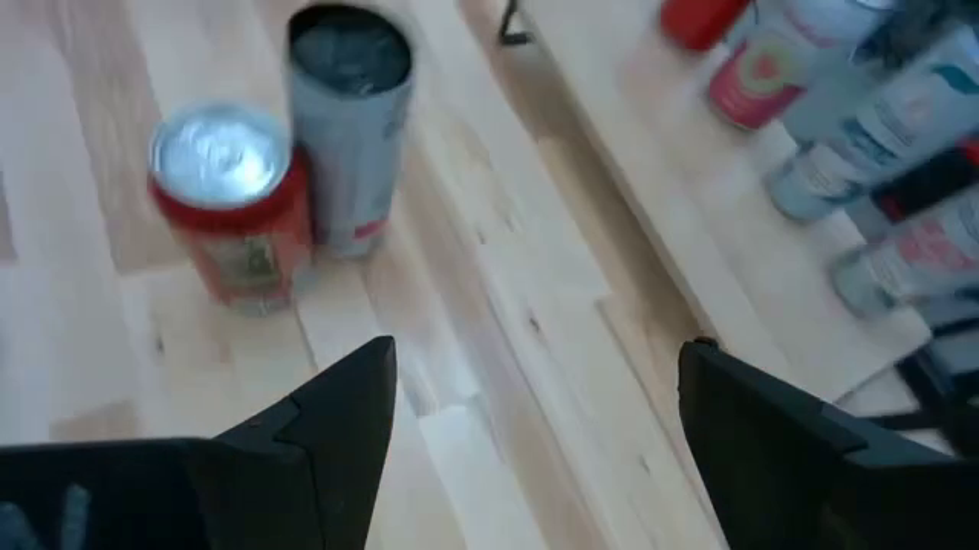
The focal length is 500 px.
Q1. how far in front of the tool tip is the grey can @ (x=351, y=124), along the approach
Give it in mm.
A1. Approximately 122 millimeters

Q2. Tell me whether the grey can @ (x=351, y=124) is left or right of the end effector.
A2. Left

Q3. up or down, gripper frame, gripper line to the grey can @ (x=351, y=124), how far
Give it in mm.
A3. 44 millimeters up

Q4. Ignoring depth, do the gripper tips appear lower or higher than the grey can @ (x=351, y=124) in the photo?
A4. Lower

